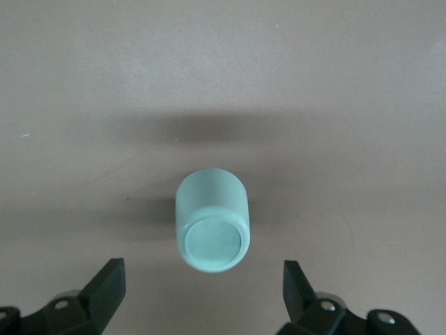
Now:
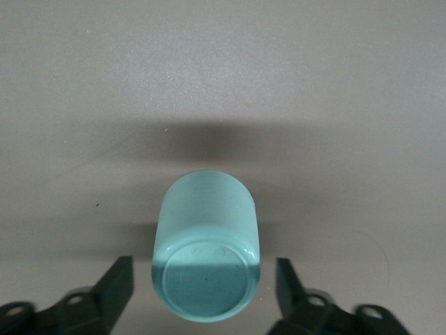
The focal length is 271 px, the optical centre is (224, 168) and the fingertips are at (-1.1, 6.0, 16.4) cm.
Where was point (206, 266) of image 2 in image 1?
[213, 233]
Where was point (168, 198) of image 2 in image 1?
[181, 192]
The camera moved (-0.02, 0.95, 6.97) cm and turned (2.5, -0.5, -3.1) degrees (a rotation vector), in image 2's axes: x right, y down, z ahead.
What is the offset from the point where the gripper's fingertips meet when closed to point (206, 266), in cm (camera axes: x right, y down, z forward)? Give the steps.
Same point in image 1: (213, 233)
Lens distortion: small
Without the rotation = (213, 233) rotated by (-2.5, 0.5, 3.1) degrees = (211, 245)
Disparity in y = 245 − 266 = -21 px
Pixels from centre = 245 − 168 = 77 px
Depth = (focal length × move down − pixels from centre × move ahead) / disparity = (271 × 0.95 − 77 × 6.97) / (-21) = (257.45 − 536.69) / (-21) = -279.24 / (-21) = 13.3 cm
Right of the camera = (x − centre x) × depth / focal length = (206 − 224) × 13.3 / 271 = -0.9 cm
Down from the camera = (y − centre y) × depth / focal length = (266 − 168) × 13.3 / 271 = 4.8 cm
From the fingertips = (right, down, depth) − fingertips = (-0.9, 4.8, 13.3) − (-1.1, 6.0, 16.4) = (0.2, -1.2, -3.1) cm
Between the fingers? maybe
